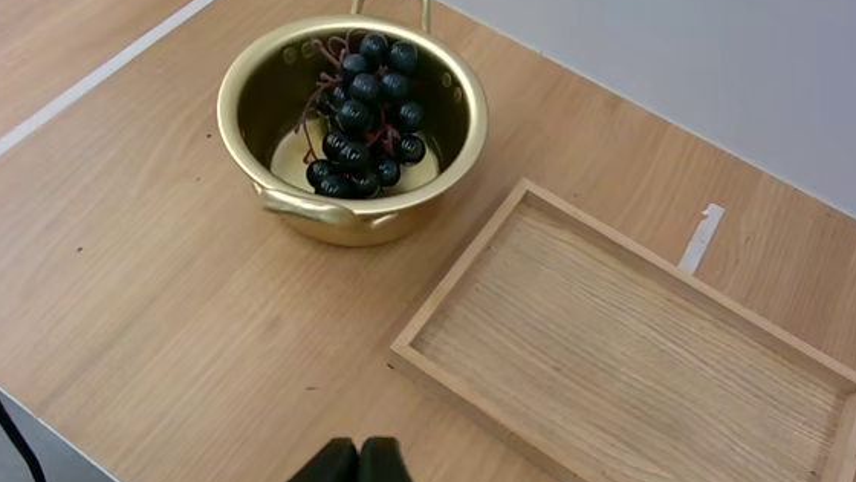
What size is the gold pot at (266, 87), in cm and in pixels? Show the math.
Real size ~ 16.0 cm
Edges: (297, 22), (422, 224)
Size in the image = sqrt((422 - 297)**2 + (224 - 22)**2) = 238 px
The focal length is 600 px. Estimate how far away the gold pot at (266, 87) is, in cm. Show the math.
Distance = focal length * real size / size in the image = 600 * 16.0 / 238 = 40.3 cm
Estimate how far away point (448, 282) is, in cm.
36.9
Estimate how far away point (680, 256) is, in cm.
42.5
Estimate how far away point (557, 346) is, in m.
0.374
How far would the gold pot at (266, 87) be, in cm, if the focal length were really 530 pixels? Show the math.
Distance = focal length * real size / size in the image = 530 * 16.0 / 238 = 35.6 cm
